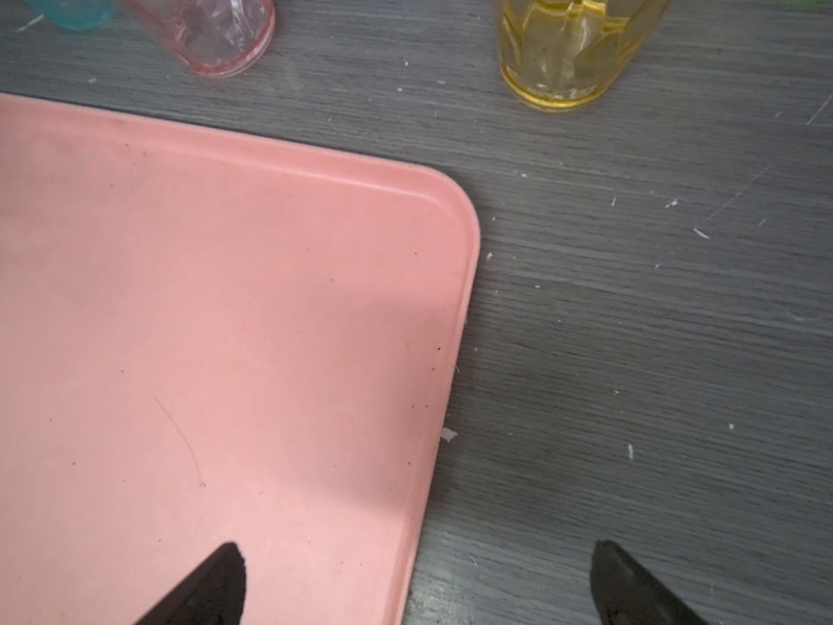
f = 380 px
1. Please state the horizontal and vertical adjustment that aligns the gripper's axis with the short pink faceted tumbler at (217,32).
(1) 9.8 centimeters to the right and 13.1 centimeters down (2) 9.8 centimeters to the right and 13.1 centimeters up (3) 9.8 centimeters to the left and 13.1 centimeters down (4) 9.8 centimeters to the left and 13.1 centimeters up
4
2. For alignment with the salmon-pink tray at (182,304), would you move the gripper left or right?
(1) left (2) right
1
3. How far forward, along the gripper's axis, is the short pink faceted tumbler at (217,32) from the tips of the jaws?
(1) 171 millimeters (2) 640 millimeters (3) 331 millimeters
1
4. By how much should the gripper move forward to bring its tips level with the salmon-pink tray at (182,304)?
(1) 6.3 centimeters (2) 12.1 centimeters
2
